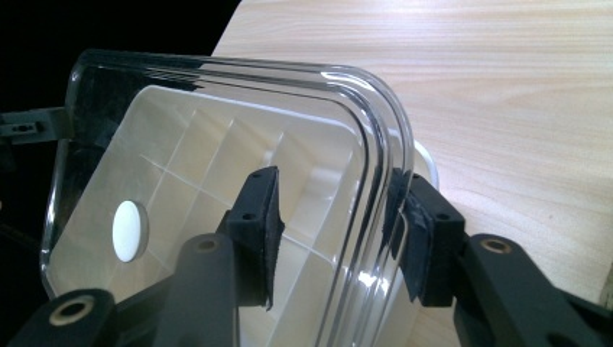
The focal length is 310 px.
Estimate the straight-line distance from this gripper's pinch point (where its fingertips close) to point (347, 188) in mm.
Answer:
78

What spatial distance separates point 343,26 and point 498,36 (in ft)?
0.433

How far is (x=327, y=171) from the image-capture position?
0.240m

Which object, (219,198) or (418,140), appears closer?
(418,140)

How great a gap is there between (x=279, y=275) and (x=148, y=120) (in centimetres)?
19.6

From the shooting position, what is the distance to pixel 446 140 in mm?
206

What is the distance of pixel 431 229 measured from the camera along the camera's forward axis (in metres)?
0.073

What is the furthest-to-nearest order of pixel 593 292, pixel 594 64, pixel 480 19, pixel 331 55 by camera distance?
pixel 331 55 → pixel 480 19 → pixel 594 64 → pixel 593 292

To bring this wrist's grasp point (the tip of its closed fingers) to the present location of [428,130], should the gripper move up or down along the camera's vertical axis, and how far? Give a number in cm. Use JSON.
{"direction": "up", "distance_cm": 3.7}

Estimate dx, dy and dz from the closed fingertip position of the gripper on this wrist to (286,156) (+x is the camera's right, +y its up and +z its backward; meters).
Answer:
(-0.022, 0.020, -0.114)

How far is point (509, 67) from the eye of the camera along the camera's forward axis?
0.199 m

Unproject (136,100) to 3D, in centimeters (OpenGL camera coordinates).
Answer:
(-16.1, 7.0, -29.7)

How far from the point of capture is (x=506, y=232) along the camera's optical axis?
172mm

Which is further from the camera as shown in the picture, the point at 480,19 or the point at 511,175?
the point at 480,19

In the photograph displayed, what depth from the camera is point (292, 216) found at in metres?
0.242

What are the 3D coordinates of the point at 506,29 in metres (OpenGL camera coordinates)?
(0.135, 0.096, -0.208)

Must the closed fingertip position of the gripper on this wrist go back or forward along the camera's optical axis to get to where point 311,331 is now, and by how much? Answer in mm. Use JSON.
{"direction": "forward", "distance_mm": 72}

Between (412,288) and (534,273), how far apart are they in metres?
0.030

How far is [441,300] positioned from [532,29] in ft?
0.678

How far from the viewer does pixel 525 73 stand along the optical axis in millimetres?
193

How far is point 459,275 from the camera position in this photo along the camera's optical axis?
0.072 m

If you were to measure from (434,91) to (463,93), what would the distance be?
0.063 feet

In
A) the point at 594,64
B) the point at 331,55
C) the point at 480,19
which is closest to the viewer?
the point at 594,64

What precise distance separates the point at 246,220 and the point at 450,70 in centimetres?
20.4

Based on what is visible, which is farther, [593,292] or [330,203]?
[330,203]

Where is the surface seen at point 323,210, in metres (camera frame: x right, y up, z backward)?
(0.013, -0.027, -0.230)

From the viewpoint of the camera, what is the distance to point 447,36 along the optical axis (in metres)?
0.230
